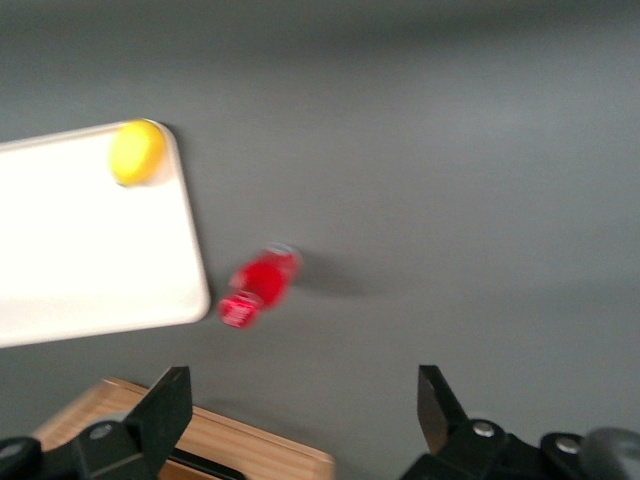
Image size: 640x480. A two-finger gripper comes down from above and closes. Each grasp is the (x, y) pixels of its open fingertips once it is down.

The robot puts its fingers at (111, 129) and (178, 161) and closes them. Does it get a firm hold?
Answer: Yes

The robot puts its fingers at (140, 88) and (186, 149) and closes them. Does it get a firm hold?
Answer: No

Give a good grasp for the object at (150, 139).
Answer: [[119, 123], [166, 181]]

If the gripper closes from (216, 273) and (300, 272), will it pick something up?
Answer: No

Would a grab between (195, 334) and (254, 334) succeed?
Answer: No

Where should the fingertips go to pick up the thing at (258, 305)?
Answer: [[245, 260], [260, 337]]

